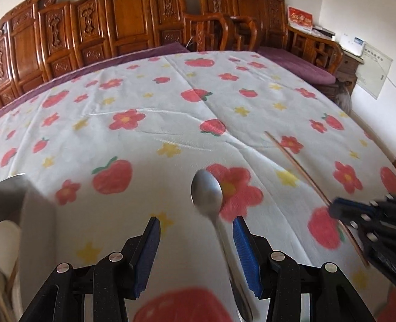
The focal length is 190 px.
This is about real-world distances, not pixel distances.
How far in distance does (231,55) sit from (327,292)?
0.600 metres

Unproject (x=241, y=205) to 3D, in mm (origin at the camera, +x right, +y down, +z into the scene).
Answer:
(42, 43, 172)

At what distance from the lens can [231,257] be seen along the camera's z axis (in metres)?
0.138

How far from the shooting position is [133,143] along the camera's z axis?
8.92 inches

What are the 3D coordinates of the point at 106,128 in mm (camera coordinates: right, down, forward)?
(-135, -51, 251)

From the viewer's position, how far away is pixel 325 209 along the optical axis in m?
0.166

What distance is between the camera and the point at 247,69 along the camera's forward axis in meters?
0.421

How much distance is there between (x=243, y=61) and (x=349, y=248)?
512 mm

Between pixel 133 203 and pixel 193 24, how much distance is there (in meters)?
1.022

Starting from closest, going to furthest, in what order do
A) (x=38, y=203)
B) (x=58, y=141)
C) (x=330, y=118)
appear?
(x=38, y=203)
(x=58, y=141)
(x=330, y=118)

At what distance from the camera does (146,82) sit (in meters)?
0.352

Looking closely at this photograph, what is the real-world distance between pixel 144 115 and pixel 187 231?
188 mm

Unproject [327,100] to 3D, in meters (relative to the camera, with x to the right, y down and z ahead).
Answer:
(0.308, -0.150, 0.352)

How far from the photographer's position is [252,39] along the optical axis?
613 mm

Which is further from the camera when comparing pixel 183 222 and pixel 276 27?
pixel 276 27

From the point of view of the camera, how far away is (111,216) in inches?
6.29

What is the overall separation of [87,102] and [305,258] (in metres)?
0.418

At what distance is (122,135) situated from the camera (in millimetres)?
237

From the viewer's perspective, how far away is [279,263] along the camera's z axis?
6.7 centimetres

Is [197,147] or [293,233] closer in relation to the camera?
[293,233]

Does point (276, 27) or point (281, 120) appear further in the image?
point (276, 27)

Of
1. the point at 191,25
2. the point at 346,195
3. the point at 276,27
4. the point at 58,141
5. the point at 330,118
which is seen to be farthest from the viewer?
the point at 276,27

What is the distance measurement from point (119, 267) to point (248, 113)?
0.880 ft
